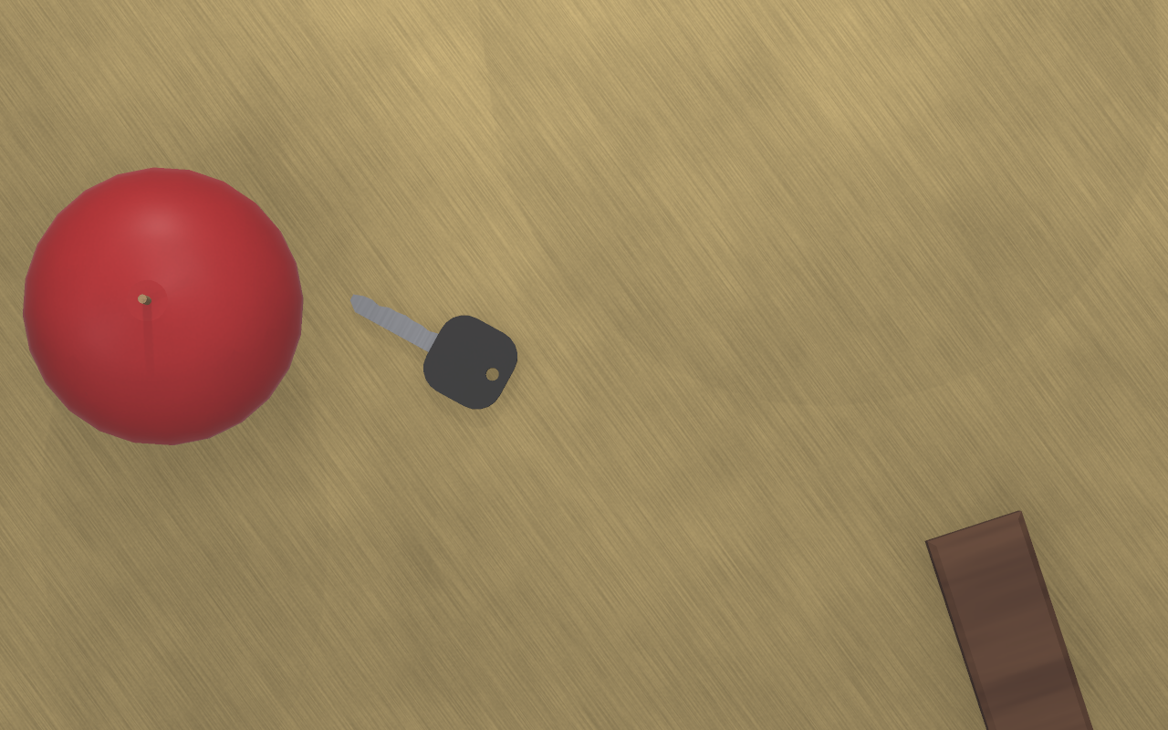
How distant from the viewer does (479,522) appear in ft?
3.383

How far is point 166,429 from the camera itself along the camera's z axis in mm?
976

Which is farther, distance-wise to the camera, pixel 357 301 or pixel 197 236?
pixel 357 301

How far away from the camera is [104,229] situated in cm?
96.5

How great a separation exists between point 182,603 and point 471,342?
0.119 meters

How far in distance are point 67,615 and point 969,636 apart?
0.274m

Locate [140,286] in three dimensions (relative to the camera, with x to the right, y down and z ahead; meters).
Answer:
(-0.126, -0.022, 0.958)

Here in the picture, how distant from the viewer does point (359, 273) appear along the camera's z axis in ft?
3.391

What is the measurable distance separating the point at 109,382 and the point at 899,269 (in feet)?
0.802

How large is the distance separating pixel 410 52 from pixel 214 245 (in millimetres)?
108

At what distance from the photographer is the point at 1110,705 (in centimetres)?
102.9

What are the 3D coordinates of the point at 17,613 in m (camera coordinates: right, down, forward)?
(-0.173, 0.076, 1.031)

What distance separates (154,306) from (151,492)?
0.093 metres

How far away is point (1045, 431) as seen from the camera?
3.385ft

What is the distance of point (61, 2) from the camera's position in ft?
3.399

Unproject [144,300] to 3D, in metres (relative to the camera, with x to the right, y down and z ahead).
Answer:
(-0.123, -0.018, 0.948)

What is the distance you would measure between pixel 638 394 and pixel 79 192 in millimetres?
182

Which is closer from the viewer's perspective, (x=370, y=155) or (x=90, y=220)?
(x=90, y=220)

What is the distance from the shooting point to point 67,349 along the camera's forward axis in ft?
3.169

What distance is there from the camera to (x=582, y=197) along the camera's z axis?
103.4 centimetres
